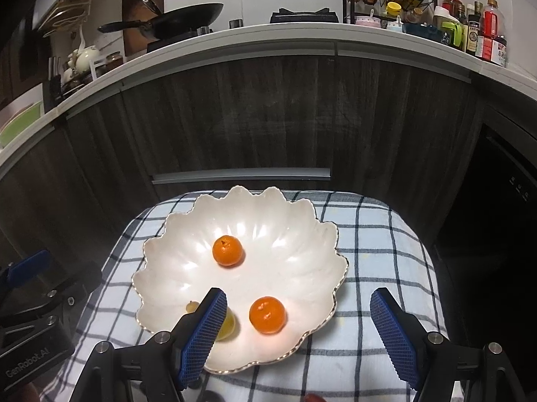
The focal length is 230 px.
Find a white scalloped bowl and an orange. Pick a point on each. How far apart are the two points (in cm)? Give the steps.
White scalloped bowl: at (292, 262), depth ≈ 34.2 cm
Orange: at (227, 250), depth ≈ 32.2 cm
Difference in the image plane ≈ 9.4 cm
Depth difference = 34.2 - 32.2 = 2.0 cm
Total distance = sqrt(difference in the image plane^2 + depth difference^2) = sqrt(9.4^2 + 2.0^2) = 9.6 cm
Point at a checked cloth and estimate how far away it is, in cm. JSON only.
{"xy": [342, 363], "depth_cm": 23.8}
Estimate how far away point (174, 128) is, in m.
0.53
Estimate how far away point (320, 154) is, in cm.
59.0
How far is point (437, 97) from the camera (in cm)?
43.1
